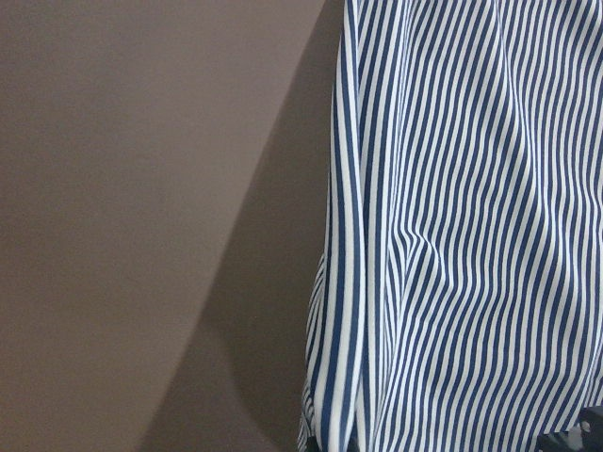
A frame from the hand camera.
the surface at (494, 267) distance from viewpoint (inches) ... 10.6
farther one between the surface at (60, 201) and the surface at (343, 285) ... surface at (60, 201)
real distance the surface at (60, 201) to the surface at (416, 253) (inches) ... 7.8
the surface at (416, 253) z-depth (inches) ... 10.1
measured depth of the surface at (552, 436) (inches) ... 9.8
depth to the surface at (50, 119) (inches) ... 9.3
estimated depth of the surface at (248, 83) (inches) ... 10.3
